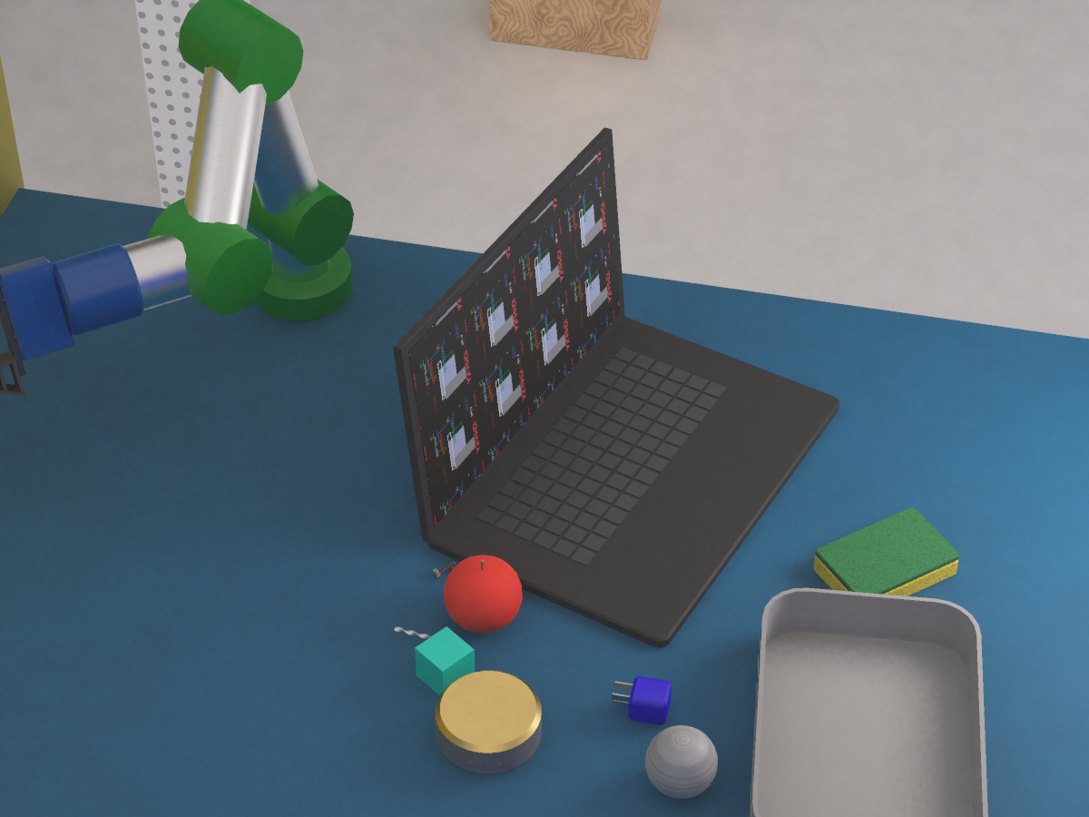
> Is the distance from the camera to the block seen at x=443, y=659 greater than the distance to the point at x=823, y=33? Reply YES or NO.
NO
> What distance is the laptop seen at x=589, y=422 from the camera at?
around 213 centimeters
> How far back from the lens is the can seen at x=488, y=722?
around 185 centimeters
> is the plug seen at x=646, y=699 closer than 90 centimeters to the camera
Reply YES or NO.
NO
